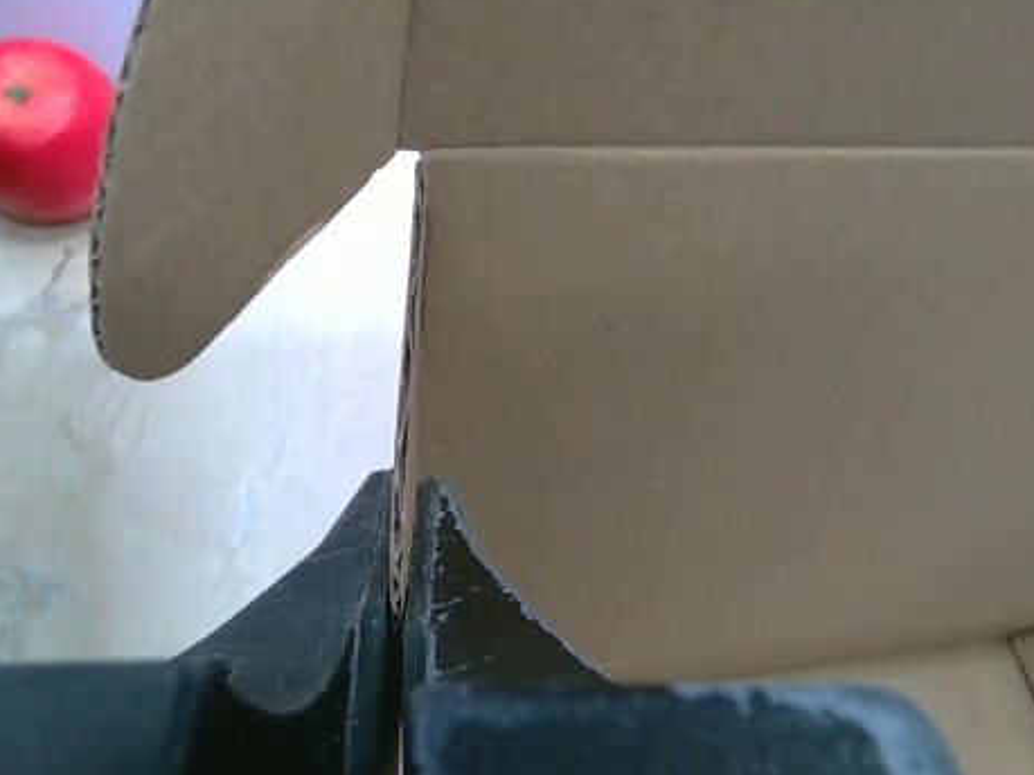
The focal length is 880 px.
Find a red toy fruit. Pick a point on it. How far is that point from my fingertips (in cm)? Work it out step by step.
Where the fingertips would meet: at (414, 502), depth ≈ 14.8 cm
Red toy fruit: at (30, 102), depth ≈ 36.2 cm
Ahead = object depth - fingertip depth = 36.2 - 14.8 = 21.4 cm
Right of the fingertips ≈ -17.2 cm
Down from the fingertips ≈ -13.0 cm
Straight-line distance = √(ahead² + right² + down²) = √(21.4² + (-17.2)² + (-13.0)²) = 30.4 cm
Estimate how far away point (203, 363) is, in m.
0.382
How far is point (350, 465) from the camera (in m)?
0.366
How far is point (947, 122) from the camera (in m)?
0.125
